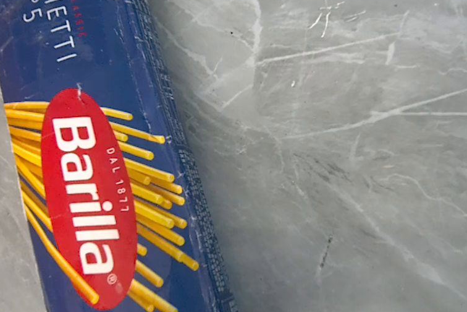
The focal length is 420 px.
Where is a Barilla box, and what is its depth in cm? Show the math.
Location: (105, 143)
Edge pixels: (35, 253), (205, 207)
Size in pixels = sqrt((205 - 35)^2 + (253 - 207)^2) = 176 px
Physical size ≈ 6.7 cm
Distance from the camera = focal length * physical size / size in pixels = 420 * 6.7 / 176 = 16.0 cm
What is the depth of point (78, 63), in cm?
17.7
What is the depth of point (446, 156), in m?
0.19
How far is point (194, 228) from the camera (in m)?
0.16
